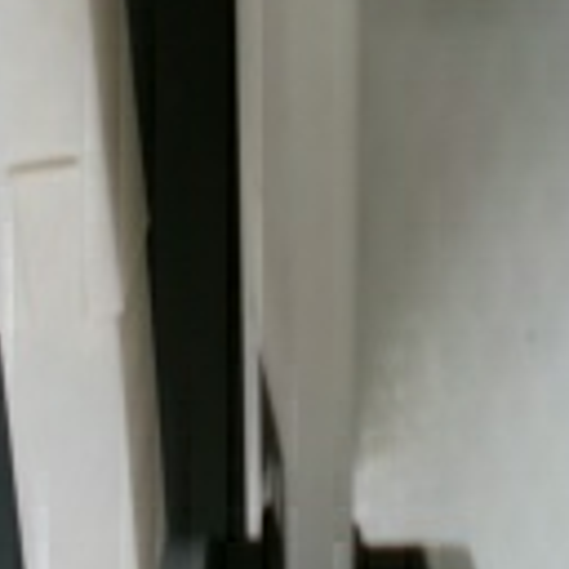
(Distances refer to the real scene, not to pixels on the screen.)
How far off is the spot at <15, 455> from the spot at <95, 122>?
approximately 0.038 m

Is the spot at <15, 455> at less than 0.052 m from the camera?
nope

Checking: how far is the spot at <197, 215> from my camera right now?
approximately 0.147 m

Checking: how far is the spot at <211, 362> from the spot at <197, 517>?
approximately 0.021 m

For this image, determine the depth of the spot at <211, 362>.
approximately 0.153 m

